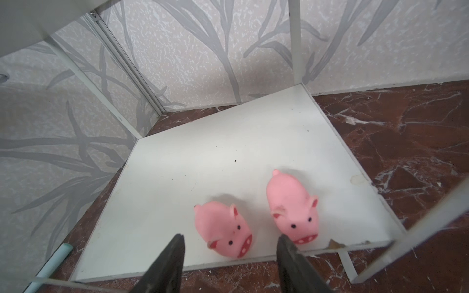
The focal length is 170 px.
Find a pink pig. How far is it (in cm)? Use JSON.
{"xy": [222, 227], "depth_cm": 12.0}
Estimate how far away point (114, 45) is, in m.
0.584
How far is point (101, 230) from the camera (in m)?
0.194
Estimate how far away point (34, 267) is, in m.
0.445
